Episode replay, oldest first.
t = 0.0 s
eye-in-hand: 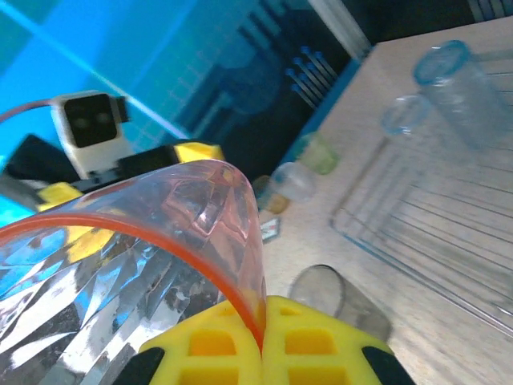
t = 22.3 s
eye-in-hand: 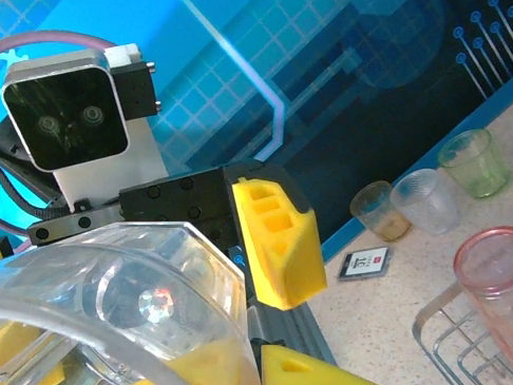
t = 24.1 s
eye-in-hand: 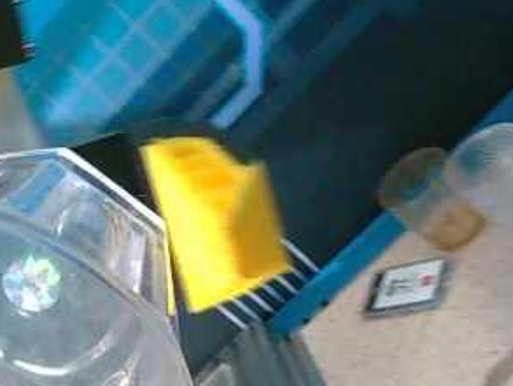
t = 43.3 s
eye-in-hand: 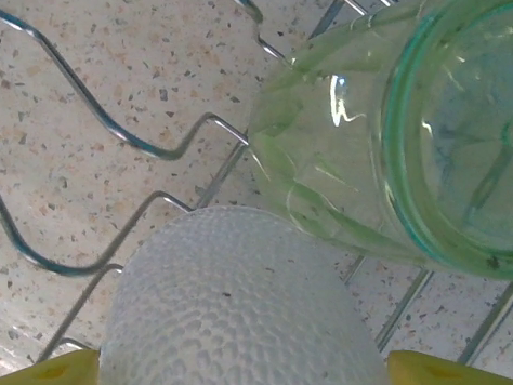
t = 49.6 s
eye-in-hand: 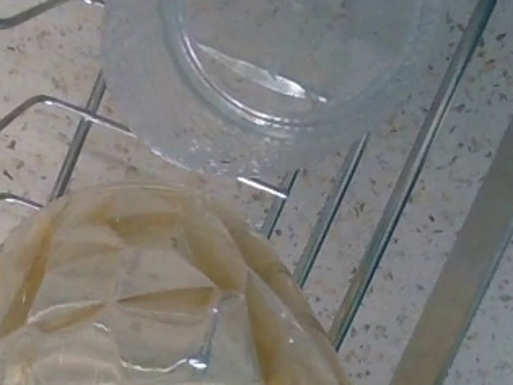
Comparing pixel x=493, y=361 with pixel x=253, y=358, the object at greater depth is pixel x=493, y=361.
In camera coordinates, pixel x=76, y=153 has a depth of 8.2 inches.
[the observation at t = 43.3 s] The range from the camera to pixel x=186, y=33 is 6.6 inches.
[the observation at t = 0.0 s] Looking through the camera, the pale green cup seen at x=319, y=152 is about 27.0 inches away.
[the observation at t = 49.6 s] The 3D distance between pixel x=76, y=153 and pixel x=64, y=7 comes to 1.9 inches.
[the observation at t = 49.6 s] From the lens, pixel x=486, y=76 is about 8.9 inches away.
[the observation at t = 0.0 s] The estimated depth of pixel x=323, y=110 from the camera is 34.9 inches.
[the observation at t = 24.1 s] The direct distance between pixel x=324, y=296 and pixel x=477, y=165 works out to 9.6 inches.
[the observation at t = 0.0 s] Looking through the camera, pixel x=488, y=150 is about 18.2 inches away.
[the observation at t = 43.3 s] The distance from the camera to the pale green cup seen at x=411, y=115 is 2.9 inches.
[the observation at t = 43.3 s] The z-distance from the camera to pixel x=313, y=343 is 2.9 inches.
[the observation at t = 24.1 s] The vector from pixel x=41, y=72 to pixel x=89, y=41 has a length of 2.3 inches.
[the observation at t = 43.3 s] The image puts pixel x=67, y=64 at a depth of 6.3 inches.
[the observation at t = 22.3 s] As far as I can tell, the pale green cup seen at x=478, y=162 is 21.5 inches from the camera.
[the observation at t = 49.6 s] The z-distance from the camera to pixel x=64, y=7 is 8.0 inches.
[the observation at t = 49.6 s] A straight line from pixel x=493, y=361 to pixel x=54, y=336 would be 7.7 inches long.
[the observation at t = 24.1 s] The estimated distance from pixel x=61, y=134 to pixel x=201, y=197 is 22.0 inches.
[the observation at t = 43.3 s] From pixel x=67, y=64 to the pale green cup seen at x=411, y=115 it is 5.3 inches.
